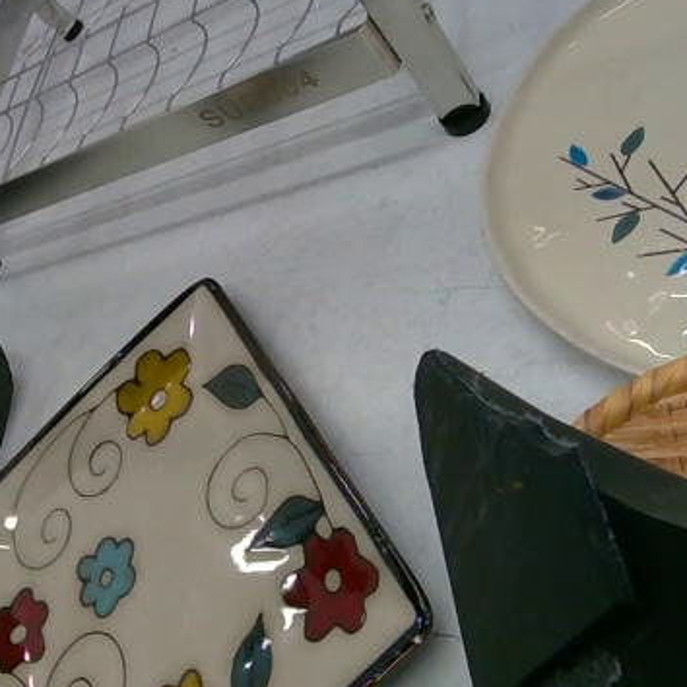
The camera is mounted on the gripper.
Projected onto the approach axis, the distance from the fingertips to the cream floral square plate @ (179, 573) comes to 26mm.
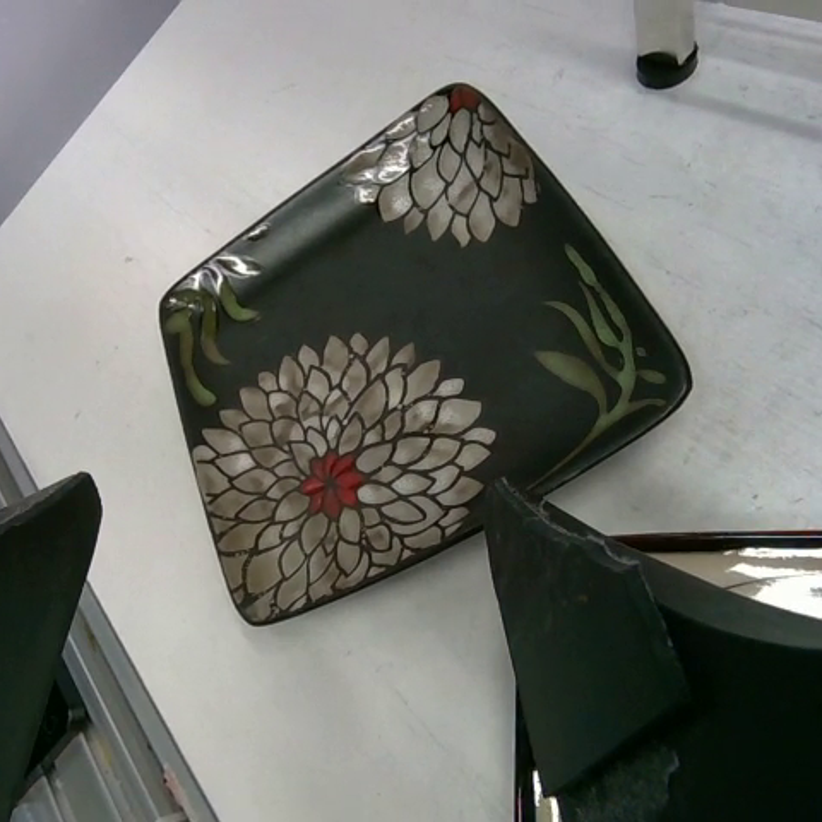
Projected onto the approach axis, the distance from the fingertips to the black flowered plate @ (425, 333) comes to 134mm.
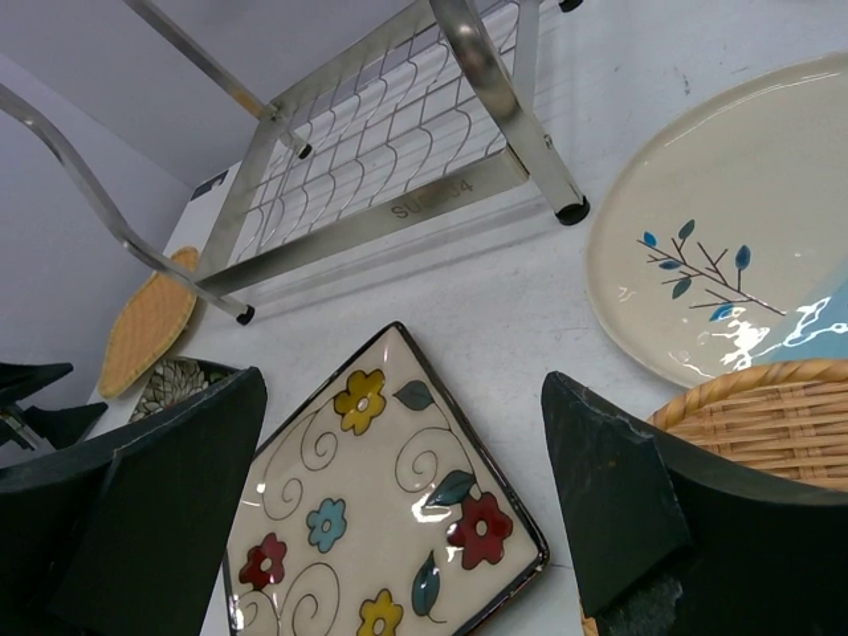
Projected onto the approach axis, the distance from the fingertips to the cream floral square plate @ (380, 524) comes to 25mm.
